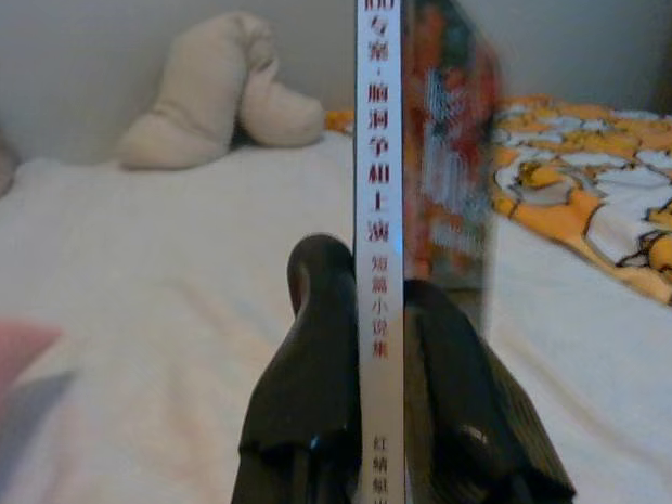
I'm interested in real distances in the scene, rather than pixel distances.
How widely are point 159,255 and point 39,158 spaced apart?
26.42 inches

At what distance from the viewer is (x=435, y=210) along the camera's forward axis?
0.147m

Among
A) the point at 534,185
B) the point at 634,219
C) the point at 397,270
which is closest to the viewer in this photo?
the point at 397,270

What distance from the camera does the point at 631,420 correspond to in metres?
0.315

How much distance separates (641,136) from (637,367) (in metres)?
0.807

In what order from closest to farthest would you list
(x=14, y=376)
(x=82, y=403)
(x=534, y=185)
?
(x=14, y=376)
(x=82, y=403)
(x=534, y=185)

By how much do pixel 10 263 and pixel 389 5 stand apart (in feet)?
2.198

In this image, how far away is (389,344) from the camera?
0.079 meters

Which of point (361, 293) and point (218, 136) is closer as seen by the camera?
point (361, 293)

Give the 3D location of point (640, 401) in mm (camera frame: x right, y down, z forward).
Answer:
(228, 112, 329)

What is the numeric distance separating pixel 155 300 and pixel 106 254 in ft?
0.547

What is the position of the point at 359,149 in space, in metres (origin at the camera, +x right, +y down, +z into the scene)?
(0.004, -0.019, 0.082)

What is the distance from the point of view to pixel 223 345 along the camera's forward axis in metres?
0.410

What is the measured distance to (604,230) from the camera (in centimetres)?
55.5

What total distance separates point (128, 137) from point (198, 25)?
0.958 feet

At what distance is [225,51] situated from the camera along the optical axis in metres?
0.941

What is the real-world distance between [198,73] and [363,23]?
3.163 ft

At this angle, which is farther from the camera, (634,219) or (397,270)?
(634,219)

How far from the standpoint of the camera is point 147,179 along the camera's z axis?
34.47 inches

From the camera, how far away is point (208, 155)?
95.7 centimetres

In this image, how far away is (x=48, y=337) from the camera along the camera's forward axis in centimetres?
32.7

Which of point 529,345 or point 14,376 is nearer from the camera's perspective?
point 14,376

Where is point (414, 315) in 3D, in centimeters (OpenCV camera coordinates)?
(1.3, 1.1, 7.6)
